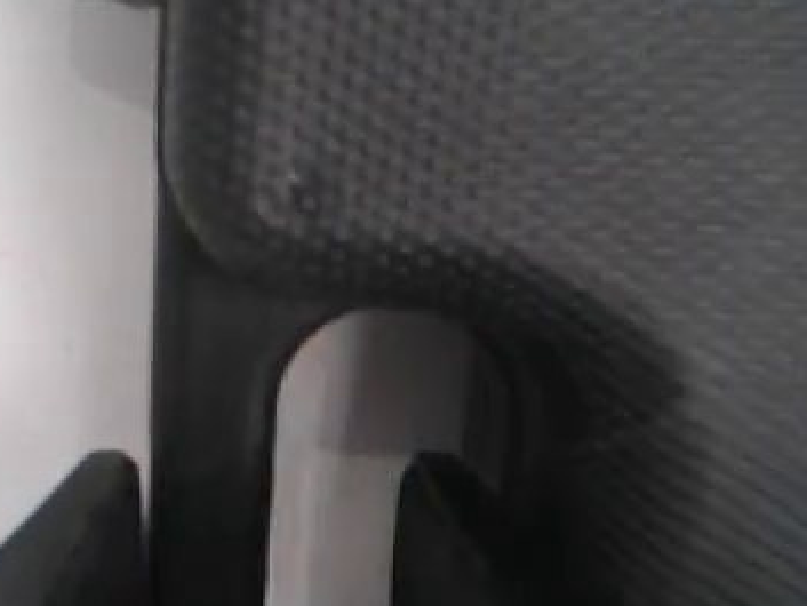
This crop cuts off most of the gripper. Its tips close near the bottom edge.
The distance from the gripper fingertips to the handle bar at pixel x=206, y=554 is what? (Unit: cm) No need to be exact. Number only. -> 1
